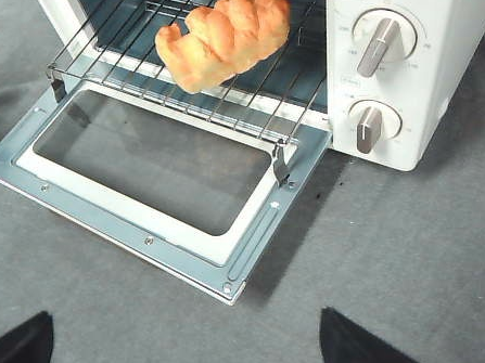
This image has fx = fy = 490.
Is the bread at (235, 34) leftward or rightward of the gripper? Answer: right
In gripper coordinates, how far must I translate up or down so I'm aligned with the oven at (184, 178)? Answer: down 6.8 cm
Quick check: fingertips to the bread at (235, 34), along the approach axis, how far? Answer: approximately 29.1 cm
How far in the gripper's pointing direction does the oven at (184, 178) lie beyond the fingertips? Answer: approximately 33.5 cm
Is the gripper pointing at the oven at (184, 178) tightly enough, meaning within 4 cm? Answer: nope
